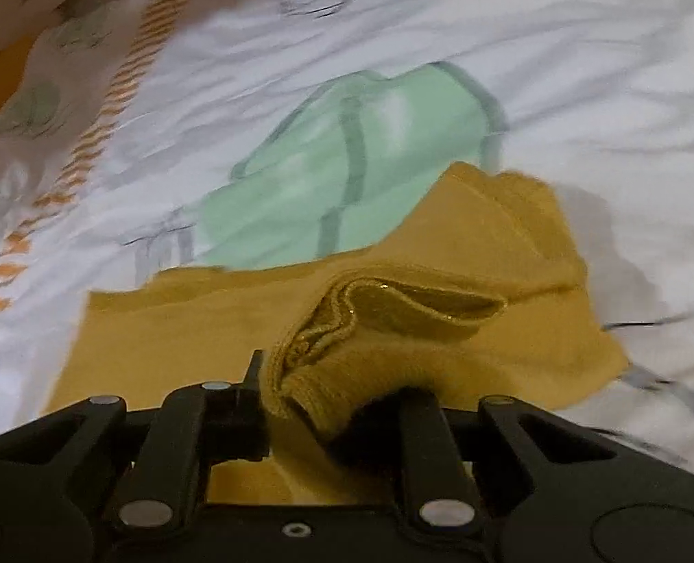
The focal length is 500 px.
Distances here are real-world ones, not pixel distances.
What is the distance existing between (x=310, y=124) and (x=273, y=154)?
0.037m

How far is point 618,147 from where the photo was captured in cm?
23.9

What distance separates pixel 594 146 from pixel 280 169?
220mm

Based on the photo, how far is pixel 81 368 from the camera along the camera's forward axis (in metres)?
0.330

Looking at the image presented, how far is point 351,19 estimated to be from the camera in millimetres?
485

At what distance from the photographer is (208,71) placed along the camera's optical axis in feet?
1.951

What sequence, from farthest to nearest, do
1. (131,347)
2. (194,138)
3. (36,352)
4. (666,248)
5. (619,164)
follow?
(194,138)
(36,352)
(131,347)
(619,164)
(666,248)

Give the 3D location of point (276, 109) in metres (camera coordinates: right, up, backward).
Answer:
(-0.060, 0.149, -0.425)

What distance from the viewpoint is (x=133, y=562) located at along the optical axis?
0.048 metres

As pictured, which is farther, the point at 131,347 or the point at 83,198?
the point at 83,198

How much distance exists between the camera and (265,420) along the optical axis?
95 mm

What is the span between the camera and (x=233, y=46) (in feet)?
2.000

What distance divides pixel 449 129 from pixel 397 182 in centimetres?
5.0

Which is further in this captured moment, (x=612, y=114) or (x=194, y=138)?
(x=194, y=138)

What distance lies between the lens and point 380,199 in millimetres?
306

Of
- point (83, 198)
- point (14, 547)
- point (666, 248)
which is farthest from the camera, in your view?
point (83, 198)

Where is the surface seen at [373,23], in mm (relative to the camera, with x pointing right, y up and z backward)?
(29, 244, -445)

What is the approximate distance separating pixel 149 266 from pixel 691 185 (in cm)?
36.9

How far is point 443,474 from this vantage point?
6.7 centimetres

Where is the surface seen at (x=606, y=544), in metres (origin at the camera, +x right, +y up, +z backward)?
(0.032, -0.032, -0.050)

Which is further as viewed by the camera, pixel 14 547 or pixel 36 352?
pixel 36 352

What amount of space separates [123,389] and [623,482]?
302 mm

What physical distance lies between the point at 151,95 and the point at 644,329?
0.656 metres
